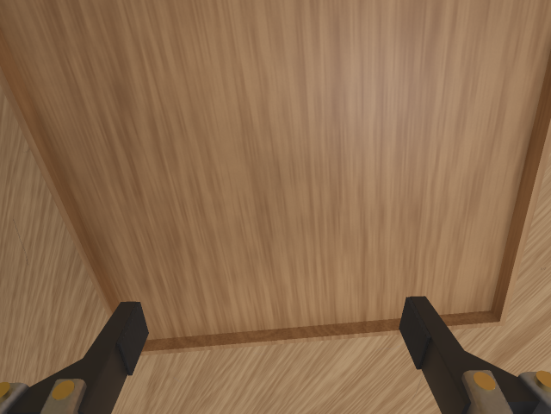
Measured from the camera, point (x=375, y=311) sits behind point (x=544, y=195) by 0.035 meters.
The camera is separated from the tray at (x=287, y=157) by 0.170 meters.
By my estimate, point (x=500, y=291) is 0.204 meters from the camera.
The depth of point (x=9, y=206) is 0.187 meters.
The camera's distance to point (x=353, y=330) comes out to 0.215 meters.
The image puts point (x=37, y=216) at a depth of 0.189 meters.
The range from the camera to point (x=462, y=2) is 0.139 meters.
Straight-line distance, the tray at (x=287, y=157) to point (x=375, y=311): 0.122 meters.
